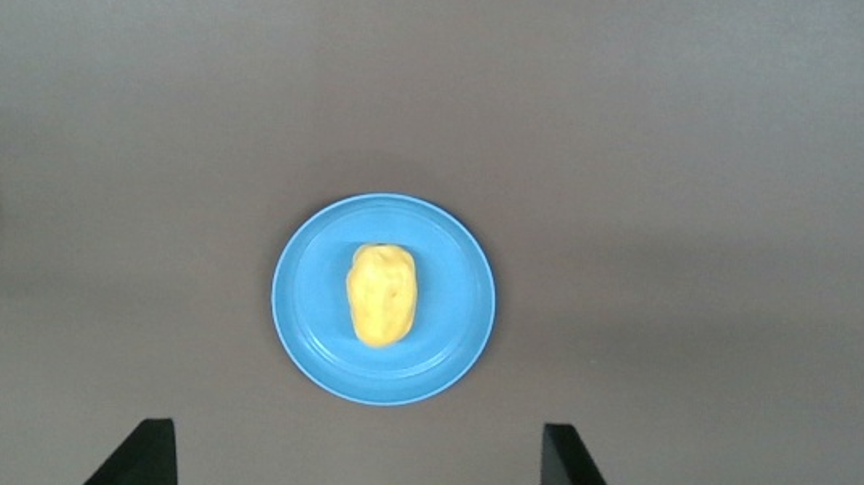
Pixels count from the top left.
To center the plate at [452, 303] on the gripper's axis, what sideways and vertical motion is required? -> Right: 5.7 centimetres / down: 7.1 centimetres
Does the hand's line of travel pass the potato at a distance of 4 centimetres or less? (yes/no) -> No
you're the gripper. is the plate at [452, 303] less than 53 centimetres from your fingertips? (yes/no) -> Yes
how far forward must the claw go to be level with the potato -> 35.0 centimetres
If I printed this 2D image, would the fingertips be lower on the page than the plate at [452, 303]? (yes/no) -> Yes
